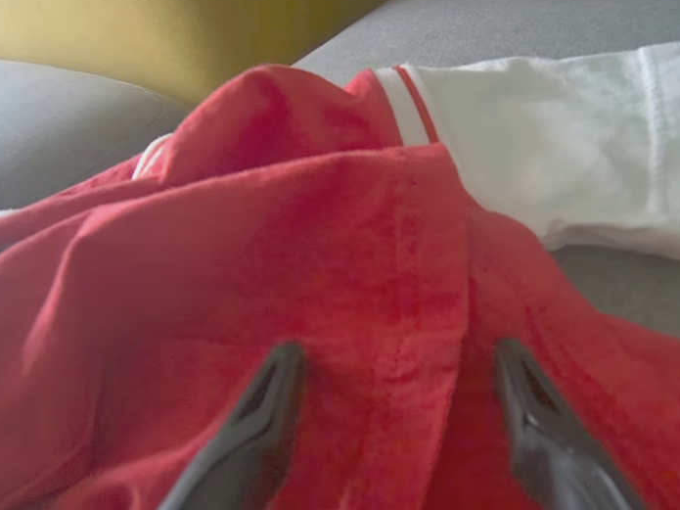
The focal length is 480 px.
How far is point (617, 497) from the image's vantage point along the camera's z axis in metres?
0.06

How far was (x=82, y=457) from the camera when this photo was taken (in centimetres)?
11.9

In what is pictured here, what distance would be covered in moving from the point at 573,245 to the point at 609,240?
0.045 feet

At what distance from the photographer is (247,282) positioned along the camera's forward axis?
0.393 ft

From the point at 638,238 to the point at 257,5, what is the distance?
0.41 meters

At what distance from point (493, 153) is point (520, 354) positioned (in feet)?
0.28

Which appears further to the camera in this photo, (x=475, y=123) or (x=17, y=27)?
(x=17, y=27)

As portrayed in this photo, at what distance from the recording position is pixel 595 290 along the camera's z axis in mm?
140

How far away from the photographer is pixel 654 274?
0.455 feet

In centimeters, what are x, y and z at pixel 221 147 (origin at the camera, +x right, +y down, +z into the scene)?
(-3.4, -3.1, 14.3)

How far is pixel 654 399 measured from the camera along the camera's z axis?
93mm

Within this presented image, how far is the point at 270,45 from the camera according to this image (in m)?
0.46

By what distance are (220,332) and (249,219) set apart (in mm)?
29

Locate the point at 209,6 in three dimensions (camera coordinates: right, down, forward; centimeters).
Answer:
(-11.1, -21.4, 43.1)

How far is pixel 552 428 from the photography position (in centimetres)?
7.7

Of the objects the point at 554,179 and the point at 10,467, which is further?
the point at 554,179

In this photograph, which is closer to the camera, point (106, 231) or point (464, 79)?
point (106, 231)

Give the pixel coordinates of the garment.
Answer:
(257,262)
